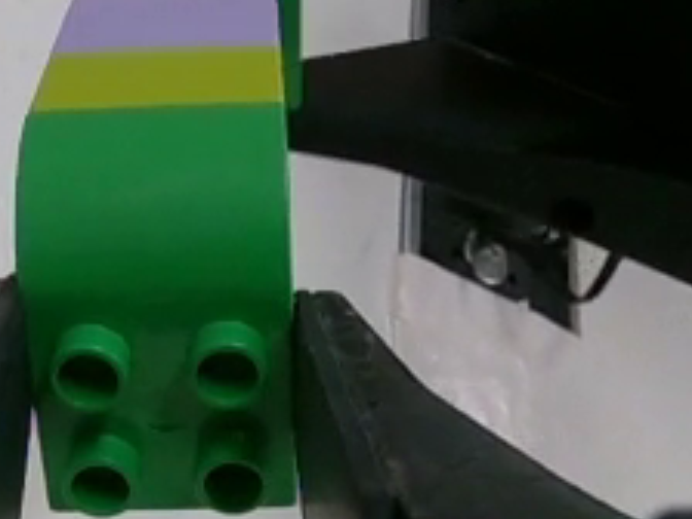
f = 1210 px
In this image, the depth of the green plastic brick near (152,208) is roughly 5.4 inches.
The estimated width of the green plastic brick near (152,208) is 1.2 inches.
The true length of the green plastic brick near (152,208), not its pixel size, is 1.9 inches.
